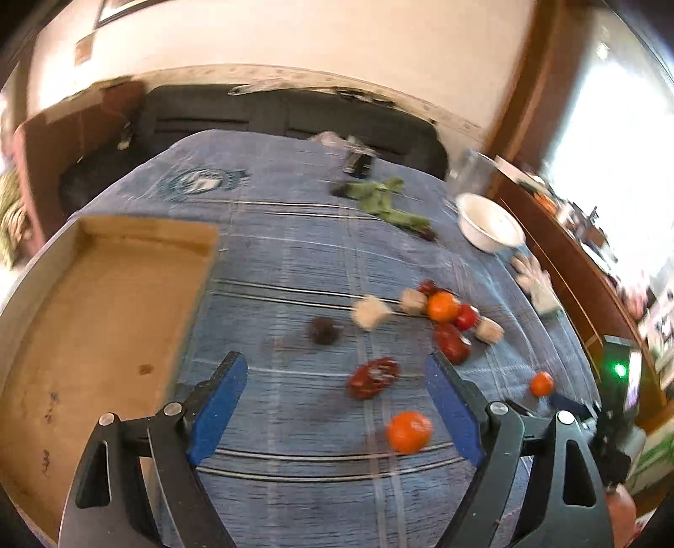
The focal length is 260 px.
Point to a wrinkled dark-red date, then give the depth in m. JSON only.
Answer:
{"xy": [373, 378], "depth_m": 0.182}

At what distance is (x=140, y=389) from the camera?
137 millimetres

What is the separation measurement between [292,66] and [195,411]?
1649mm

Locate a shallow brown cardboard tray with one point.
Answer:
[84,337]

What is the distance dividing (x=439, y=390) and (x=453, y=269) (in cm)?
27.0

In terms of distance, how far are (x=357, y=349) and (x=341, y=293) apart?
2.53 inches

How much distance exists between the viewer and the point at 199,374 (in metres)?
0.167

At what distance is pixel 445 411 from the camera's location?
86mm

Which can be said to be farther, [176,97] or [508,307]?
[176,97]

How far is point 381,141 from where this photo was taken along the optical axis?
46.81 inches

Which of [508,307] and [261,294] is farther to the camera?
[508,307]

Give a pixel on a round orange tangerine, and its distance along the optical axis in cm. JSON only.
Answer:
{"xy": [410, 432], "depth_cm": 15.0}

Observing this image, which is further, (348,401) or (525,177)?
(525,177)

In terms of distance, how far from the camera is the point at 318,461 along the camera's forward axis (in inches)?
5.71

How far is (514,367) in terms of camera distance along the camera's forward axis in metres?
0.244

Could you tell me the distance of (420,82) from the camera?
1.123 m

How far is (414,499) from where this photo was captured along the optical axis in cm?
13.2

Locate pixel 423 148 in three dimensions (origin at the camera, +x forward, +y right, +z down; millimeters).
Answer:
(1188, 463, -719)

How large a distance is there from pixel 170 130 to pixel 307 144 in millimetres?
1091

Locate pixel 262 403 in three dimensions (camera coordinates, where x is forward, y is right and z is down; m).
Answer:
(0.166, -0.053, 0.086)
